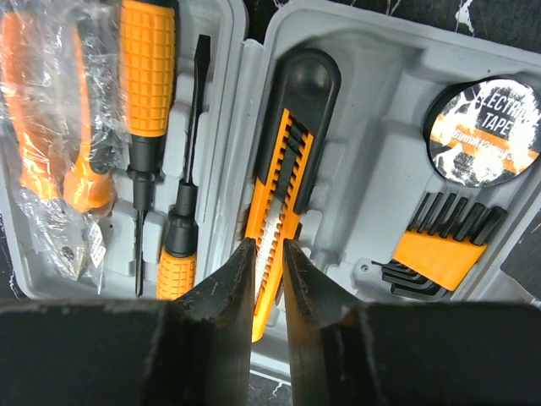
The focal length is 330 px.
Take the orange-and-black utility knife located at (307, 80) as the reference point: in the frame, is the orange-handled screwdriver located at (179, 257) up or down from it? down
In the wrist camera image, does the orange-handled screwdriver located at (179, 257) need to be moved right or left to be at the orange-and-black utility knife located at (307, 80)? right
